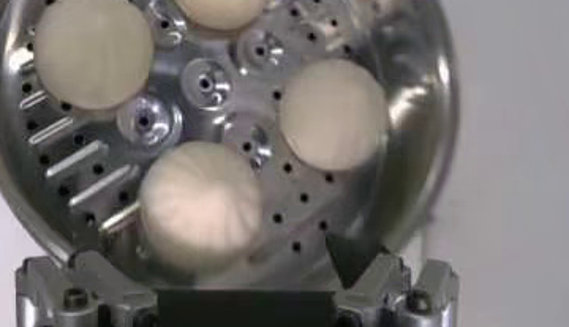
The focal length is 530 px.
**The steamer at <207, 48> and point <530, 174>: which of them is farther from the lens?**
point <530, 174>

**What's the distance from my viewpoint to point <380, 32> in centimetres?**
38.7

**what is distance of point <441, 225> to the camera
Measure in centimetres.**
56.7

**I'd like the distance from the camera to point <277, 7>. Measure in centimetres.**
38.7

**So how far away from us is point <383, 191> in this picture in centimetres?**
36.6

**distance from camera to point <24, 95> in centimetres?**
30.4

